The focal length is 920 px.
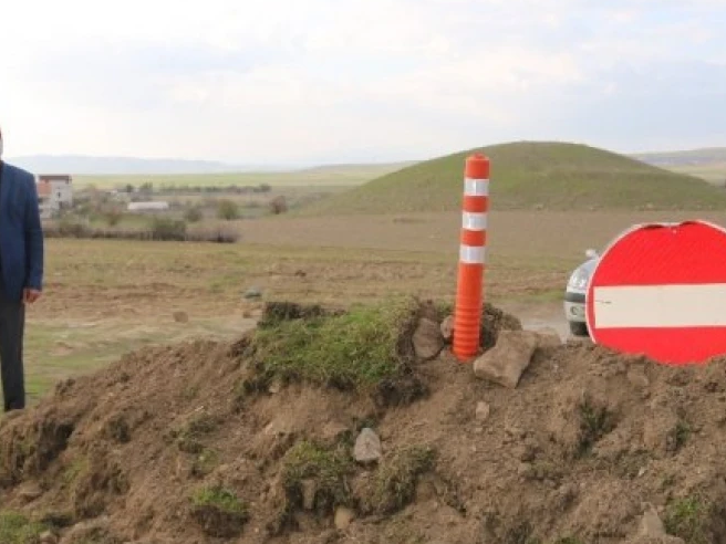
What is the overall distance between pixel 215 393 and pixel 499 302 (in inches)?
527

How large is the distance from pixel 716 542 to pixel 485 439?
987mm

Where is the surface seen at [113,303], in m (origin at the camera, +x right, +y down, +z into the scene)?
(-4.76, 0.61, 17.22)

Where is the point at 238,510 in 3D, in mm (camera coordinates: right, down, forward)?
(-552, 1055, 4058)

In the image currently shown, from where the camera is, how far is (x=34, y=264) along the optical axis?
241 inches

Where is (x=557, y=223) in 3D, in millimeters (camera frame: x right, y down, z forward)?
(11276, -2829, 55023)

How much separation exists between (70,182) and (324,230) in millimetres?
16193

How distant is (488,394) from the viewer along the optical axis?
14.6ft

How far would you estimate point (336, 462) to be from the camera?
4.11m

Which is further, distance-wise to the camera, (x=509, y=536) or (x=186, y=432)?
(x=186, y=432)

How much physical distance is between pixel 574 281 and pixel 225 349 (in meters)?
8.60

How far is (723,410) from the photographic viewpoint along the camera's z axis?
412 centimetres

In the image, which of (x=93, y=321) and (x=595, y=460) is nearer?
(x=595, y=460)

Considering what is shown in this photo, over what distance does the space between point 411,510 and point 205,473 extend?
1.06 meters

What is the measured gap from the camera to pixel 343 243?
138ft

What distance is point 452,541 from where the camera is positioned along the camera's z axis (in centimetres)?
367

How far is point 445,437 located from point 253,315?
1161 cm

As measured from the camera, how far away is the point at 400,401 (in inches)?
178

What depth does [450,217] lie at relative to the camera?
205ft

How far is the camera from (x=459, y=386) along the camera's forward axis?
4.51 metres

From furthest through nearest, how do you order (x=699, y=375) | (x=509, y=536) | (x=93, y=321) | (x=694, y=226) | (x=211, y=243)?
(x=211, y=243) > (x=93, y=321) > (x=694, y=226) > (x=699, y=375) > (x=509, y=536)

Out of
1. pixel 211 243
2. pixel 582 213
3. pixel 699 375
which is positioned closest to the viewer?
pixel 699 375

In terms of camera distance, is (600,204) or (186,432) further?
(600,204)
